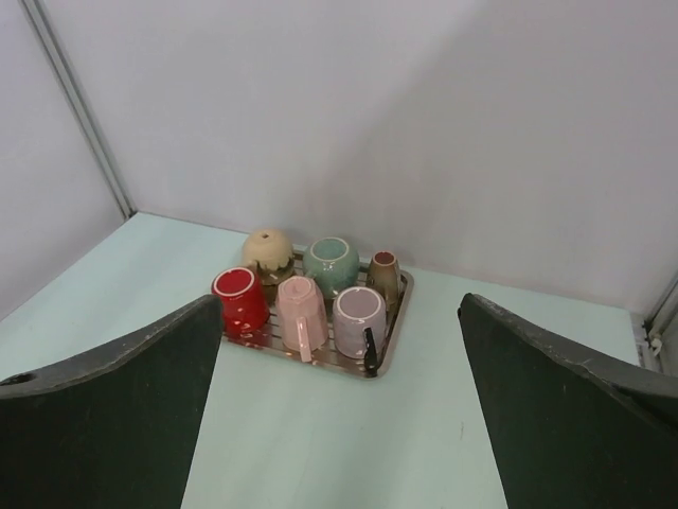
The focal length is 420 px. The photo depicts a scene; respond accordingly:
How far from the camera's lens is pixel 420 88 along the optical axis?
622 mm

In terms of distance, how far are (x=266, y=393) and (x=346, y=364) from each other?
13.2 centimetres

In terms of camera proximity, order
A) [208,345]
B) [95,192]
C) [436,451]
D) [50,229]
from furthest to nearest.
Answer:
1. [95,192]
2. [50,229]
3. [436,451]
4. [208,345]

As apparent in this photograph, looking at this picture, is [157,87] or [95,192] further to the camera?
[95,192]

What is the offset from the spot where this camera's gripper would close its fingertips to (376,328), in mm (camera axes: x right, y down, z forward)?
(52, 91, 486)

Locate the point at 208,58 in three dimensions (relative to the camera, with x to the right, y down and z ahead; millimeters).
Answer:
(-239, -350, 724)

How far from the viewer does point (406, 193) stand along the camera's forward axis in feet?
2.442

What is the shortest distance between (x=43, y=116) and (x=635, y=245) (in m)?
1.133

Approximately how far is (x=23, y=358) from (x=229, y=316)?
372 mm

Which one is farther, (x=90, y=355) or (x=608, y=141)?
(x=608, y=141)

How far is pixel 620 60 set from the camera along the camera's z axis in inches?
20.07

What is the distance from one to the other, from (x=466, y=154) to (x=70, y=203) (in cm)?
87.2

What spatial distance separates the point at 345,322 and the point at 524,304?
0.336 metres

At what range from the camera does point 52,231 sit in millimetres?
917

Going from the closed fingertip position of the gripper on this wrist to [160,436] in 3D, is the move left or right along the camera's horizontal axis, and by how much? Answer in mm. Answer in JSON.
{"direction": "left", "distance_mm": 44}

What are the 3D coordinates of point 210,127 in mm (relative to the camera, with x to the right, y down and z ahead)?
(-264, -257, 818)

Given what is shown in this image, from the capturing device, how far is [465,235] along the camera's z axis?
2.469 ft

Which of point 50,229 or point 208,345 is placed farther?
point 50,229

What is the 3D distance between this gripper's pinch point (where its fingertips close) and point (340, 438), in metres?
0.482

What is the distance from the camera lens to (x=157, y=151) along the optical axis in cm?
91.3

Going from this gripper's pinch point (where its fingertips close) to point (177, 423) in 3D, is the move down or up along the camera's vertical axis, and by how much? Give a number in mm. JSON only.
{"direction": "down", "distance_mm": 28}

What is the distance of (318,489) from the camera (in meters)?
0.522

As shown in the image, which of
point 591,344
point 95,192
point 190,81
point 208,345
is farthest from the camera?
point 95,192

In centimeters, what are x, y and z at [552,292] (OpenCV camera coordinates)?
(38.3, 6.3, 75.6)

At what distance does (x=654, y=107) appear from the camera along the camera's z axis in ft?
1.726

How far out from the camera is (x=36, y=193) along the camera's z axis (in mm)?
868

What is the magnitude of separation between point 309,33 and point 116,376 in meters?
0.662
